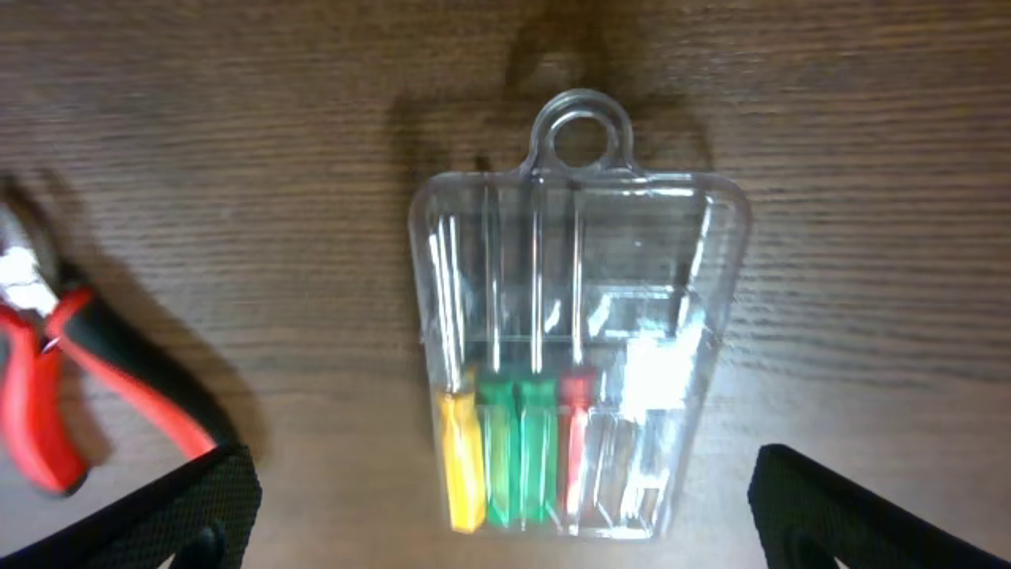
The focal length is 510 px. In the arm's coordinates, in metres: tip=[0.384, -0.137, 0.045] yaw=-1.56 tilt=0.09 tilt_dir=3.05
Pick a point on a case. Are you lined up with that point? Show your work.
Case: pixel (577, 260)
Going straight down, the gripper lands at: (503, 314)
Gap right in the image ≈ 0.019 m
Gap up in the image ≈ 0.018 m
Image right, in the arm's axes = (cos(yaw), sin(yaw)) = (cos(-1.56), sin(-1.56)) = (0.011, -1.000)
Image up, in the arm's axes = (-sin(yaw), cos(yaw)) = (1.000, 0.011)
Move = gap right × image right + gap up × image up = 0.019 × (0.011, -1.000) + 0.018 × (1.000, 0.011) = (0.018, -0.019) m
Target = tip + move = (0.384, -0.137) + (0.018, -0.019) = (0.402, -0.156) m
Distance to move = √(0.018² + (-0.019)²) = 0.026 m
Lined up (within 0.02 m)? 0.026 ≥ 0.02, so no
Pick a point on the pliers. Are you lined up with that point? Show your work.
Pliers: pixel (92, 334)
Going straight down, the gripper lands at: (503, 314)
Gap right in the image ≈ -0.112 m
Gap up in the image ≈ -0.004 m
Image right, in the arm's axes = (cos(yaw), sin(yaw)) = (cos(-1.56), sin(-1.56)) = (0.011, -1.000)
Image up, in the arm's axes = (-sin(yaw), cos(yaw)) = (1.000, 0.011)
Move = gap right × image right + gap up × image up = -0.112 × (0.011, -1.000) + (-0.004) × (1.000, 0.011) = (-0.005, 0.112) m
Target = tip + move = (0.384, -0.137) + (-0.005, 0.112) = (0.379, -0.025) m
Distance to move = √((-0.005)² + 0.112²) = 0.112 m
Lined up (within 0.02 m)? 0.112 ≥ 0.02, so no
